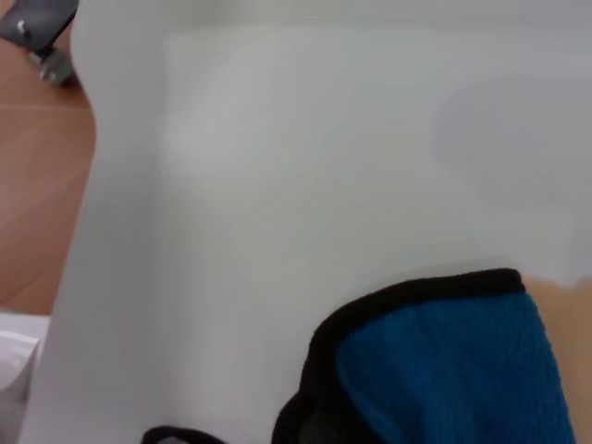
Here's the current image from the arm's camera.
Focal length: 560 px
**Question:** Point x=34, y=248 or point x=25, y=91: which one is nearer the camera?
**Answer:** Point x=34, y=248

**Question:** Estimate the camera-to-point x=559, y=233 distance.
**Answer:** 9.6 in

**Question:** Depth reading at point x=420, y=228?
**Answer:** 9.7 in

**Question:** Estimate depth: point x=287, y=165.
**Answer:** 10.2 in

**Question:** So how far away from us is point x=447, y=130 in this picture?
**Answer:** 10.3 in

